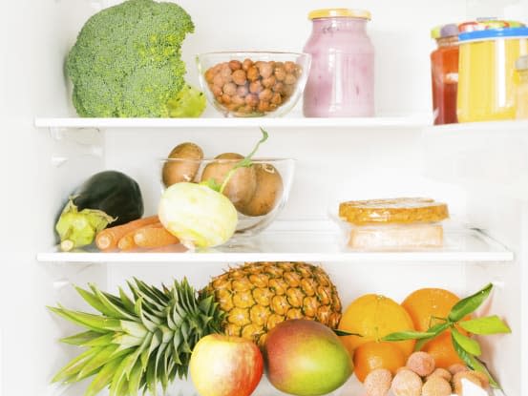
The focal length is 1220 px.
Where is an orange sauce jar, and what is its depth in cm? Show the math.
Pixel: (445, 73)
Edges: (444, 123), (447, 24)
Size in the image = √((447 − 444)² + (123 − 24)²) = 99 px
Physical size ≈ 10.4 cm
Depth = focal length × physical size ÷ size in the image = 1220 × 10.4 ÷ 99 = 128.2 cm
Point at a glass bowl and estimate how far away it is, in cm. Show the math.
Pixel: (241, 187)
Edges: (160, 164), (287, 198)
Size in the image = √((287 − 160)² + (198 − 164)²) = 131 px
Physical size ≈ 14.7 cm
Depth = focal length × physical size ÷ size in the image = 1220 × 14.7 ÷ 131 = 136.9 cm
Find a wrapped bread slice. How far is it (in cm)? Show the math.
Pixel: (393, 211)
Edges: (339, 212), (447, 210)
Size in the image = √((447 − 339)² + (212 − 210)²) = 108 px
Physical size ≈ 11.8 cm
Depth = focal length × physical size ÷ size in the image = 1220 × 11.8 ÷ 108 = 133.3 cm
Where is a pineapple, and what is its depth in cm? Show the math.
Pixel: (274, 297)
Edges: (206, 292), (337, 295)
Size in the image = √((337 − 206)² + (295 − 292)²) = 131 px
Physical size ≈ 14.9 cm
Depth = focal length × physical size ÷ size in the image = 1220 × 14.9 ÷ 131 = 138.8 cm
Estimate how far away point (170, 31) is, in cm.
134.2
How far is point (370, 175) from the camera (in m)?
1.524
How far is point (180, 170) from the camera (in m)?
1.355
